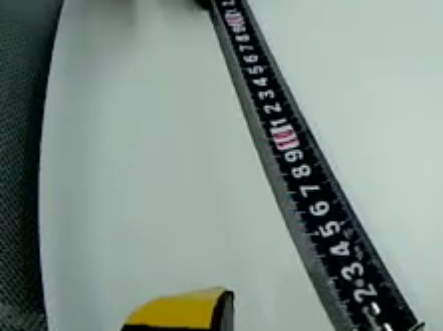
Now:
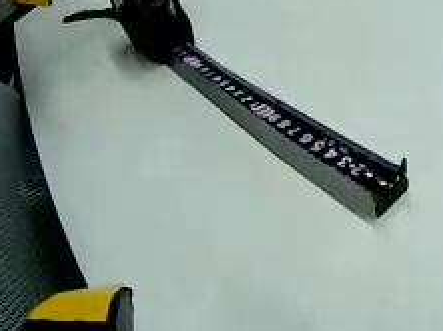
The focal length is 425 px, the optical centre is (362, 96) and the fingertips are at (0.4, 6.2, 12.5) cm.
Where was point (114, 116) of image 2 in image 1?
[137, 53]
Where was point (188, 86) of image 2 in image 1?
[217, 44]
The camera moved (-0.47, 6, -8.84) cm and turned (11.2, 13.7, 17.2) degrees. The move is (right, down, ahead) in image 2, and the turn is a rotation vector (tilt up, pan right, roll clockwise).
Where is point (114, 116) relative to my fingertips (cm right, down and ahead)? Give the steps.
Match in image 1: (137, 53)
Lens distortion: significant, but it mostly cancels in the depth
Without the rotation = (137, 53) rotated by (-11.2, -13.7, -17.2) degrees = (-9, 235)
Shift in x = -9 − 114 = -123 px
Pixels from centre = -9 − 362 = -371 px
Depth = (focal length × move right − pixels from centre × move ahead) / shift = (425 × (-0.47) − (-371) × (-8.84)) / (-123) = (-199.75 − 3279.64) / (-123) = -3479.39 / (-123) = 28.3 cm
Right of the camera ≈ -18.8 cm
Down from the camera ≈ 1.5 cm
From the fingertips = (right, down, depth) − fingertips = (-18.8, 1.5, 28.3) − (0.4, 6.2, 12.5) = (-19.2, -4.7, 15.8) cm
Between the fingers? no
